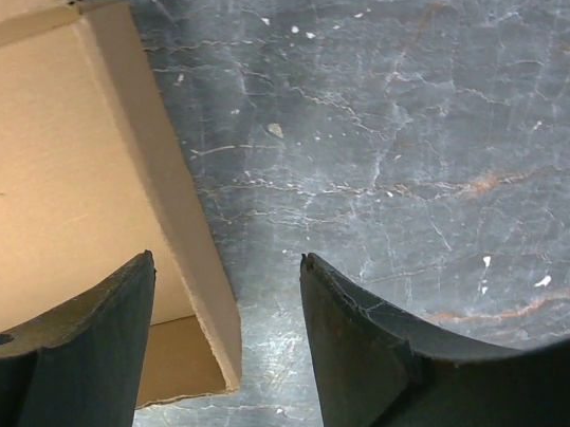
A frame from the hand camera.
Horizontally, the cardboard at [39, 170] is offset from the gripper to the left.
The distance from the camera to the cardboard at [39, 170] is 21 cm.
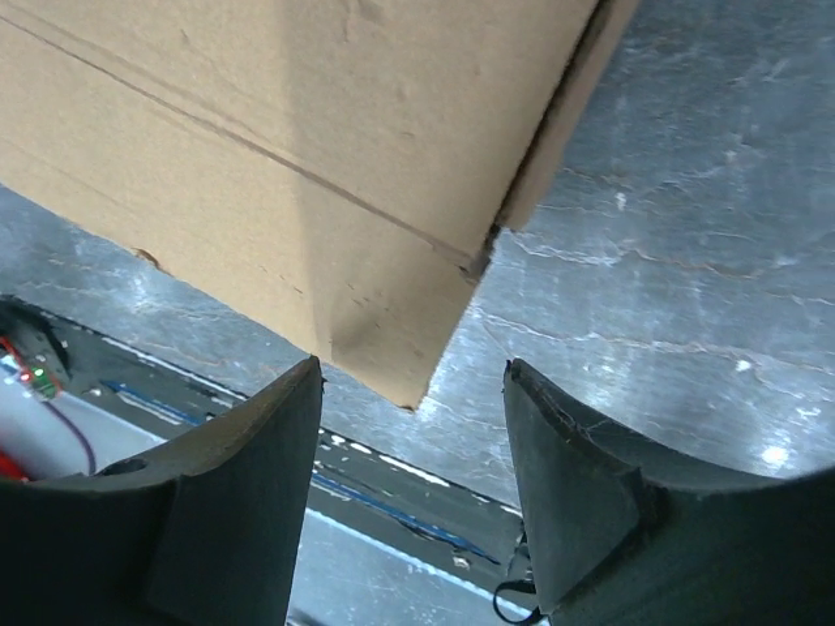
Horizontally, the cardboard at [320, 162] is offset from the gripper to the left.
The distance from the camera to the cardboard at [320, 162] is 12 cm.
